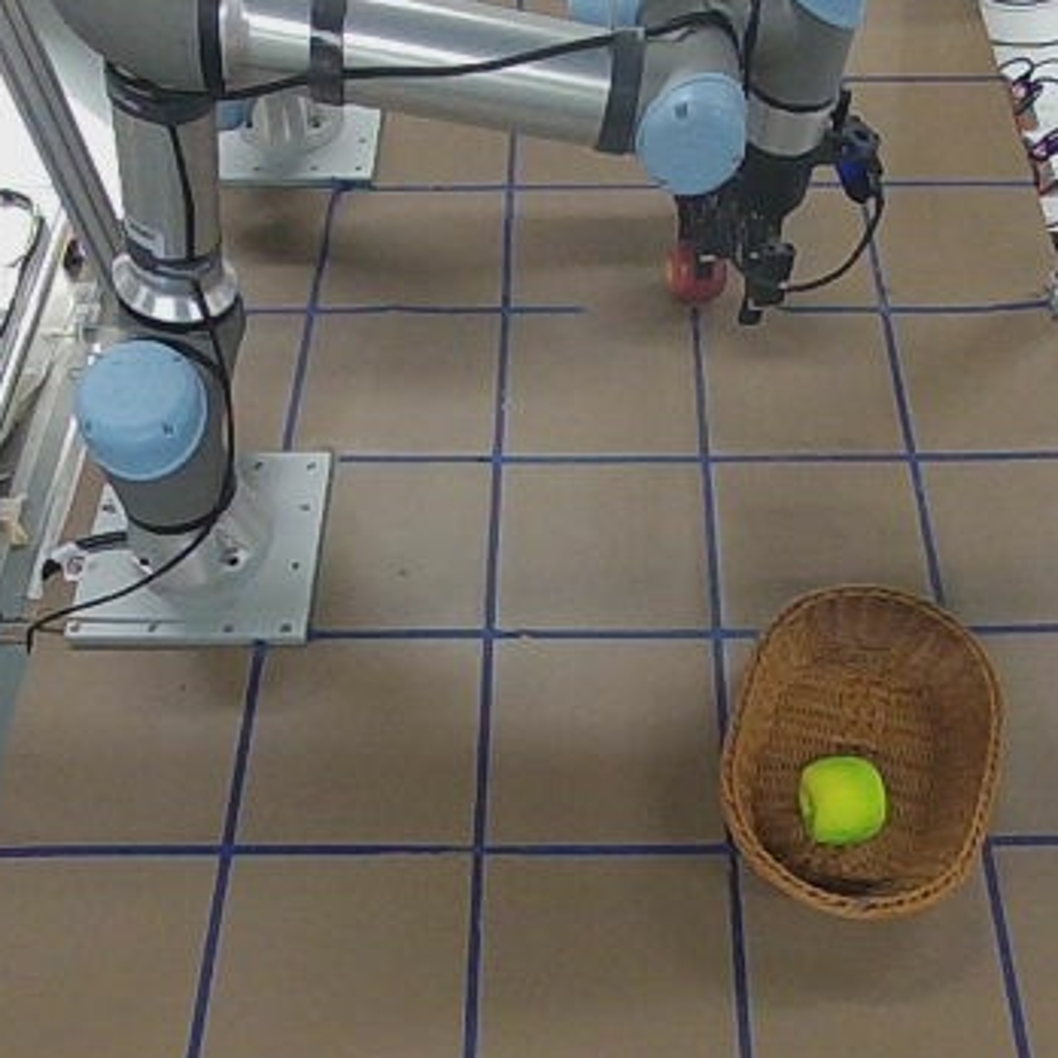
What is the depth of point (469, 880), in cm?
105.1
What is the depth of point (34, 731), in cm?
112.7
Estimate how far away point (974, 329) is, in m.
1.398
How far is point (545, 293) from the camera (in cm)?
144.1
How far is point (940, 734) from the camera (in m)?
1.096
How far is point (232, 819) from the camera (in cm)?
108.3
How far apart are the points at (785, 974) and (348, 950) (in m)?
0.398
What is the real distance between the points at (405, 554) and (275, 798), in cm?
31.1
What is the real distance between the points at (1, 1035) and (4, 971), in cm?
5.7
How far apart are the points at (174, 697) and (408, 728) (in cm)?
24.7
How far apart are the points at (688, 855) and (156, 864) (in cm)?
50.4
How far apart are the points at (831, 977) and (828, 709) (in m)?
0.264
